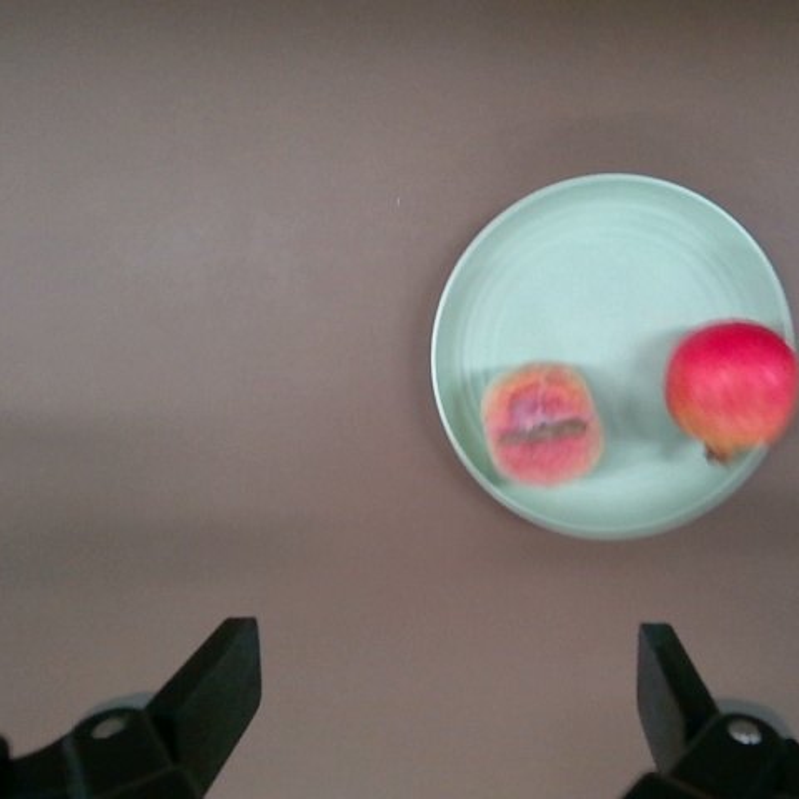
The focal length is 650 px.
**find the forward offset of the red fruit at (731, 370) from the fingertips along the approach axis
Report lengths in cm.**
20.5

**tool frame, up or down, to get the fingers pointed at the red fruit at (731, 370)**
up

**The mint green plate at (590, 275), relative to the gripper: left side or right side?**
right

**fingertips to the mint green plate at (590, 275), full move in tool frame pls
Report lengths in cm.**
7.3 right / 11.1 up / 26.6 forward

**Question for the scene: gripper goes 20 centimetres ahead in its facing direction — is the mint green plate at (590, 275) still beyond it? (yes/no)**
yes

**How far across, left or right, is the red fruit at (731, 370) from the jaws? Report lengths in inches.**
5.7 right

